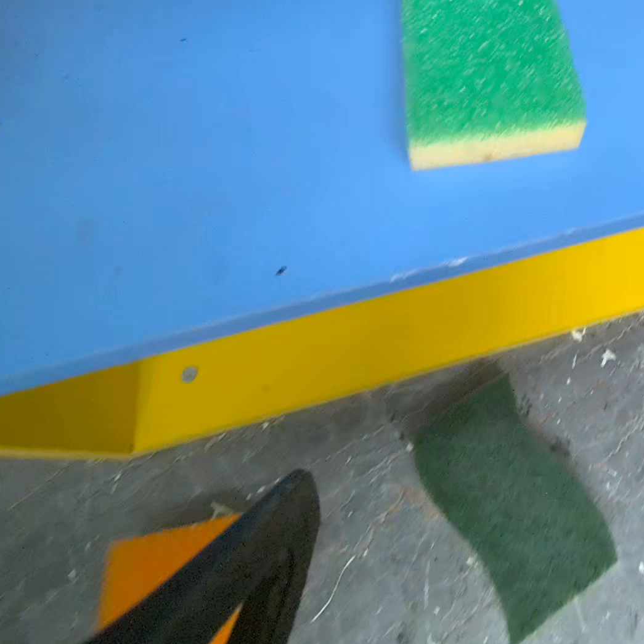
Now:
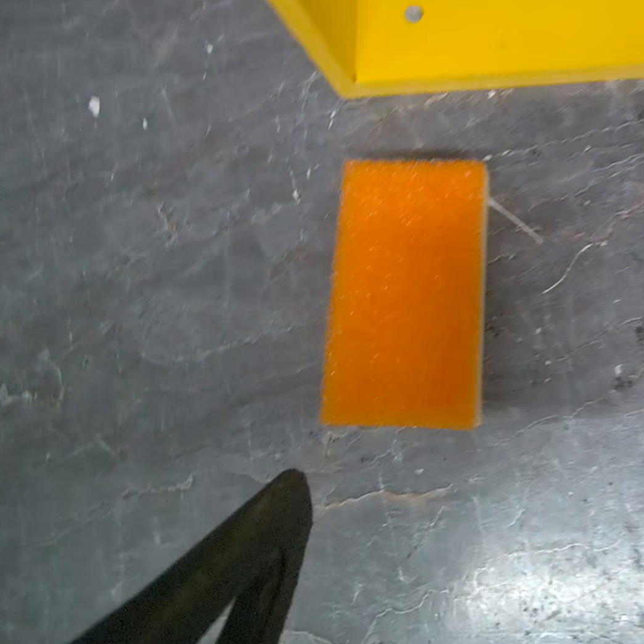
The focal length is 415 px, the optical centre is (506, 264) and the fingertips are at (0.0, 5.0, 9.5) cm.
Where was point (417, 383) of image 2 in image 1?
out of view
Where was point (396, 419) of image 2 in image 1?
out of view
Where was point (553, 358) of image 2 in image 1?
out of view
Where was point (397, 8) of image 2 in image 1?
[175, 372]
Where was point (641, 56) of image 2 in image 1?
[383, 373]
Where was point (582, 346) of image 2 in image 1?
out of view
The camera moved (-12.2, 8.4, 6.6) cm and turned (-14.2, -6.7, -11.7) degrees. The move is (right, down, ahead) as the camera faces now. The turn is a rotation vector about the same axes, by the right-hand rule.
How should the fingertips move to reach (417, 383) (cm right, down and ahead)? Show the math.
Same point in image 1: out of view, so can't triangulate
Depth ≈ 18.2 cm
Right of the camera ≈ -3.9 cm
Down from the camera ≈ 4.9 cm
Offset = (right, down, depth) - fingertips = (-3.9, 4.9, 18.2) - (0.0, 5.0, 9.5) = (-3.9, -0.1, 8.7) cm
Between the fingers? no
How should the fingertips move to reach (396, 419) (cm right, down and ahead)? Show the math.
Same point in image 1: out of view, so can't triangulate
Depth ≈ 18.0 cm
Right of the camera ≈ -4.8 cm
Down from the camera ≈ 6.3 cm
Offset = (right, down, depth) - fingertips = (-4.8, 6.3, 18.0) - (0.0, 5.0, 9.5) = (-4.8, 1.3, 8.5) cm
Between the fingers? no
